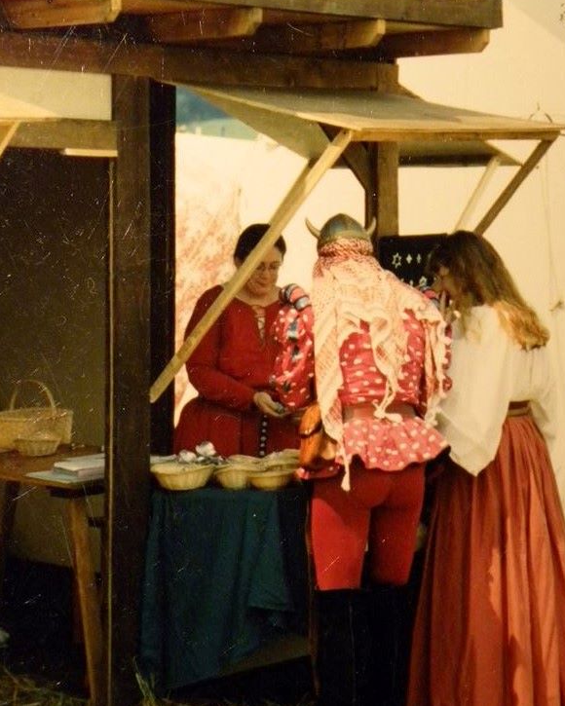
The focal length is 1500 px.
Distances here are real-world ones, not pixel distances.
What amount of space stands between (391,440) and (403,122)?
1338 mm

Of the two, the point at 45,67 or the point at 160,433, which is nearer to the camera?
the point at 45,67

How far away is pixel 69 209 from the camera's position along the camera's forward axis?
7.35 meters

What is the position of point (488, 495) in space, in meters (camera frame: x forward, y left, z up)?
(5.87, -0.81, -0.56)

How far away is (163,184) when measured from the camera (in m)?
7.87

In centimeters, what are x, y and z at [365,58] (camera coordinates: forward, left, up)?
(702, -39, 137)

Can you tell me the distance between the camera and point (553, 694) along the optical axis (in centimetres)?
588

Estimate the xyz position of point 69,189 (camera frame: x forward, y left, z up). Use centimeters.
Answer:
(734, 104, 80)

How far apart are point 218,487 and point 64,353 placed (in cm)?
171

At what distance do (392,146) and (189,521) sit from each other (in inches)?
89.5

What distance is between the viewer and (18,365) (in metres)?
7.93

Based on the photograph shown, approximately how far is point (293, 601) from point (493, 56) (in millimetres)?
5167

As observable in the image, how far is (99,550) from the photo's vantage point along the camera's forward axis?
7629 mm

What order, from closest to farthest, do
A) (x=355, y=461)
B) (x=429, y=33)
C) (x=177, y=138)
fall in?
(x=355, y=461) < (x=429, y=33) < (x=177, y=138)

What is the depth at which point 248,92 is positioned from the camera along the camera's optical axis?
625cm

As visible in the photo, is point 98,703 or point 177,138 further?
point 177,138

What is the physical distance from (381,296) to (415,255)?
153cm

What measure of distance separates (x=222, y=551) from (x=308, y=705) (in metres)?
0.85

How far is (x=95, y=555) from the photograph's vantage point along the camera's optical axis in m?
7.59

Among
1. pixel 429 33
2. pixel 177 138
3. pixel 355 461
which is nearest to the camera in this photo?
pixel 355 461

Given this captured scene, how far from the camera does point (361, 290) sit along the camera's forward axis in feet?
17.6

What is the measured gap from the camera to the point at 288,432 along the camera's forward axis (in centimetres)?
700

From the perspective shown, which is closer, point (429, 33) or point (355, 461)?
point (355, 461)
